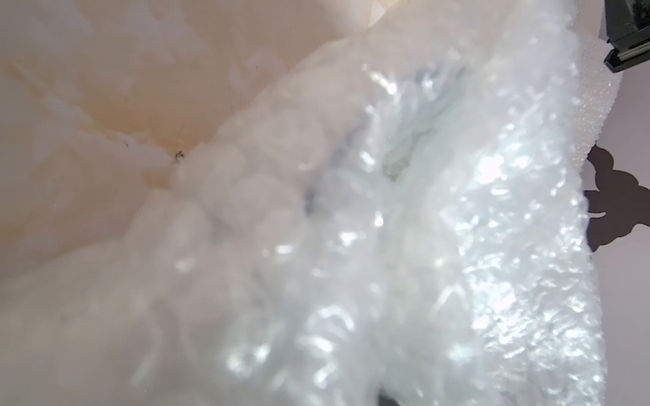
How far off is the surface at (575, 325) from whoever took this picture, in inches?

Maybe 5.6 in.

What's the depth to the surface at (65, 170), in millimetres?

Its depth is about 70 mm.

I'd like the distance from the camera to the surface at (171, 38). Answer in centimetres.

Around 8.5 cm.

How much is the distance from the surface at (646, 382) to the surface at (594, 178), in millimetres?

Looks like 311 mm.

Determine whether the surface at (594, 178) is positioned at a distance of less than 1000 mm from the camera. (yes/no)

yes

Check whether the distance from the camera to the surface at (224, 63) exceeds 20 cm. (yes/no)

no

